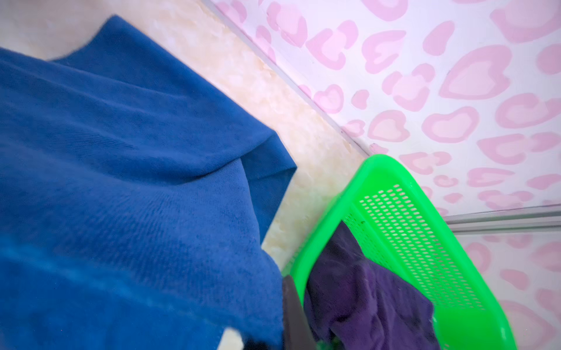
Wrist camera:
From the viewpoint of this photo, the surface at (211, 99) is 267 mm away.
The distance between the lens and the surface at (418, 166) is 411 mm.
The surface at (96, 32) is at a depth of 229 mm.
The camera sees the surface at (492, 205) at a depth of 402 mm.
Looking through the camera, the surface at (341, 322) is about 155 mm away.
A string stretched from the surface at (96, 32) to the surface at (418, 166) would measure 555 mm.
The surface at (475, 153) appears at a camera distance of 343 mm.
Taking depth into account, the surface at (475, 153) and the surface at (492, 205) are 146 mm apart.
